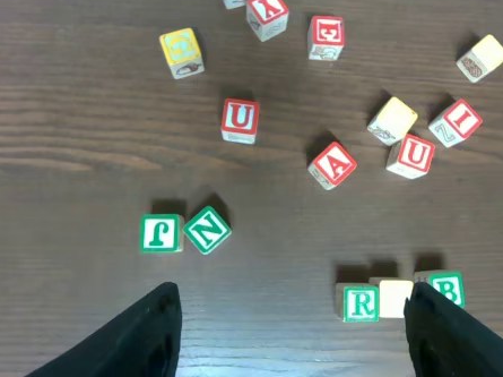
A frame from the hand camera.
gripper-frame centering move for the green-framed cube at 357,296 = Right 56 millimetres and down 154 millimetres
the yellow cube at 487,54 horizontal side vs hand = Right
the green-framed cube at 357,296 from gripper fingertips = 228 millimetres
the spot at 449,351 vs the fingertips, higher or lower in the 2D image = Lower
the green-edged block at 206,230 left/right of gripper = Left
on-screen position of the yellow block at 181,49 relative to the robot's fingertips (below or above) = Above
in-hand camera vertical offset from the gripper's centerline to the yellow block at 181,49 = Up 28 millimetres
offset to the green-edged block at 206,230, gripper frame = Left 69 millimetres, down 101 millimetres and forward 178 millimetres
